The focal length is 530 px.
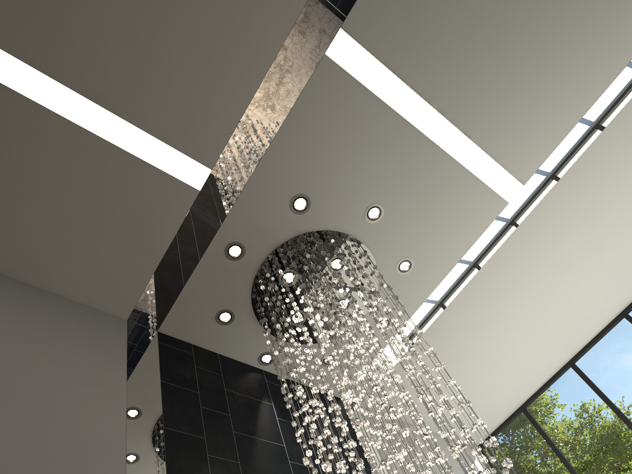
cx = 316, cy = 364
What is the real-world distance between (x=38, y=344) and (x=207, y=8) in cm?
267

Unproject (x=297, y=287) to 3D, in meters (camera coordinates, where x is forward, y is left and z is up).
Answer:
(5.19, 0.18, 0.76)

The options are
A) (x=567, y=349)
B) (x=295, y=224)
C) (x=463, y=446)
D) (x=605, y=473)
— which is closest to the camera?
(x=463, y=446)

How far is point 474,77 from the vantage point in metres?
4.35

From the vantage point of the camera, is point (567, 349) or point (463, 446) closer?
point (463, 446)

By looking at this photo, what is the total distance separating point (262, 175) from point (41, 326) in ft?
7.05

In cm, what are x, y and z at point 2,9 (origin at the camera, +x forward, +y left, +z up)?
(333, 196, 222)

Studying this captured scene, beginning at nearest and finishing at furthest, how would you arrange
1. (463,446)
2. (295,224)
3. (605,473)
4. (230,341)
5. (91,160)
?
(463,446)
(91,160)
(295,224)
(230,341)
(605,473)

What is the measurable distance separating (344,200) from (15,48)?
2.62 metres

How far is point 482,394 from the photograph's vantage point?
276 inches

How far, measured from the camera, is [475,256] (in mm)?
5523

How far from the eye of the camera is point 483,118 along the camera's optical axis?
4.59m

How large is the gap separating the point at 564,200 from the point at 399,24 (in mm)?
2510

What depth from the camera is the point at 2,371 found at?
3629mm

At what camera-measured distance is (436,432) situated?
7296 millimetres

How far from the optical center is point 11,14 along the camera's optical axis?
3.35 m

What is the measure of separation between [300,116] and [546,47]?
211 cm

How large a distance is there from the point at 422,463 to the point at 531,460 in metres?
3.84

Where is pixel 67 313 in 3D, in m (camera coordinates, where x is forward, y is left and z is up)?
(4.51, 2.10, 0.44)

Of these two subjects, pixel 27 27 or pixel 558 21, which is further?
pixel 558 21

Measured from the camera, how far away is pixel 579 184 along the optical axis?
17.3 feet

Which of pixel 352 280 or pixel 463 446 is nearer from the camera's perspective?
pixel 463 446

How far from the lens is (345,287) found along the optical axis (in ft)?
16.4
